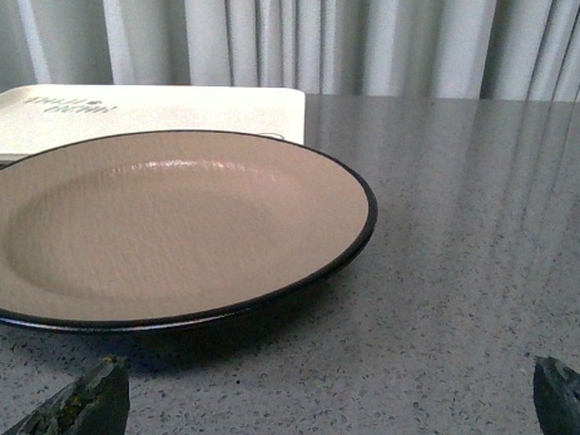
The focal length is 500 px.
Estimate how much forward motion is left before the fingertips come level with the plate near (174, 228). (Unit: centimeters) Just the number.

19.4

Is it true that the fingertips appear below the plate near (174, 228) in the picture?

yes

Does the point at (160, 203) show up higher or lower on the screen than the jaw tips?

higher

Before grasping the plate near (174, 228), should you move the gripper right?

no

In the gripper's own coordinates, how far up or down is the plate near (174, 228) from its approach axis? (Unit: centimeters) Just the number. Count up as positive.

-6.5

